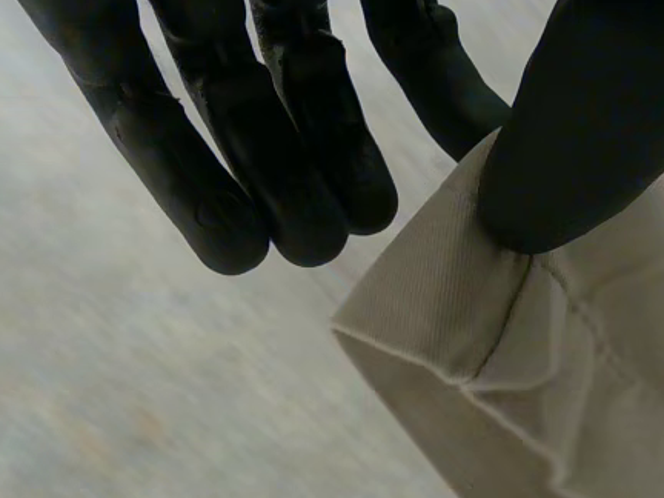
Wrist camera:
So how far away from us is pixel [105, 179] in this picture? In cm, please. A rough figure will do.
roughly 65 centimetres

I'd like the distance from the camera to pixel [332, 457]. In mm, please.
roughly 656 millimetres

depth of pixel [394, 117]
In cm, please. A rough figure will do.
roughly 72 centimetres

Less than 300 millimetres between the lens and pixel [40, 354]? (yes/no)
no

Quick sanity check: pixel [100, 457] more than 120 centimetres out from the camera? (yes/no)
no

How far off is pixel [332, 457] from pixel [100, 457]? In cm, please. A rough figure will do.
roughly 24 centimetres

